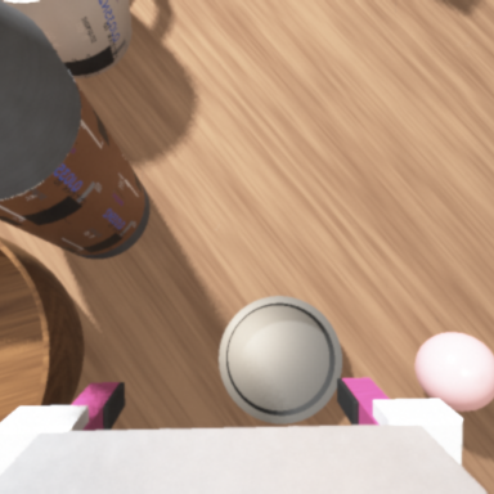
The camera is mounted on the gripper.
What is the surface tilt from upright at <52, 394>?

1°

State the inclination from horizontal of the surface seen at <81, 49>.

85°

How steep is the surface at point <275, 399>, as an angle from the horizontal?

0°

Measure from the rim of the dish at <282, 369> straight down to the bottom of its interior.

1.0 cm

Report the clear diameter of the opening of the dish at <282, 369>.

6.0 cm

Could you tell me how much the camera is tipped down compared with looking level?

78°

